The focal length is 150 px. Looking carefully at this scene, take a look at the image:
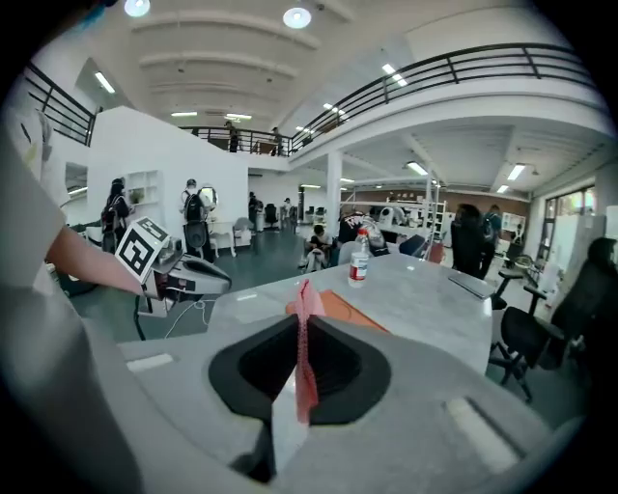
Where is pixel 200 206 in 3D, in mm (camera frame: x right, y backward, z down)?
(-2064, -2476, -716)

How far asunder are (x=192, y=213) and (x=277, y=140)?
3.917 m

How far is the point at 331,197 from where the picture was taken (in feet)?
10.913

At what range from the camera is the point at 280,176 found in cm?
499.9

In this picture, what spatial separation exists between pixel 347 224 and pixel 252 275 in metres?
1.596

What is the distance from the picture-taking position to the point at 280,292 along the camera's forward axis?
511 mm

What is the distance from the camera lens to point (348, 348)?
63mm

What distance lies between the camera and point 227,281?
0.792 feet

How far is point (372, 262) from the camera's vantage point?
79.1 centimetres

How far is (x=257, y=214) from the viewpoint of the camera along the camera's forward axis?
478.1cm

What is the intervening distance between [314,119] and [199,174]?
11.500ft

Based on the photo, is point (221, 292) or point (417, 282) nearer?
point (221, 292)

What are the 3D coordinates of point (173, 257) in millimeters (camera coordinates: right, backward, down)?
(-225, -199, 24)

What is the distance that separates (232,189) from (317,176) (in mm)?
3168

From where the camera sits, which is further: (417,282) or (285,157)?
(285,157)

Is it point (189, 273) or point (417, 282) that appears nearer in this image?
point (189, 273)

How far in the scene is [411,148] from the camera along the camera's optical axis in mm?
2345

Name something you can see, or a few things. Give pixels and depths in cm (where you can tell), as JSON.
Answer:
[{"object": "flat orange box", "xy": [340, 308], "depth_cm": 33.1}, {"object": "pink cloth", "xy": [305, 349]}, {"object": "water bottle", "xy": [359, 259]}]
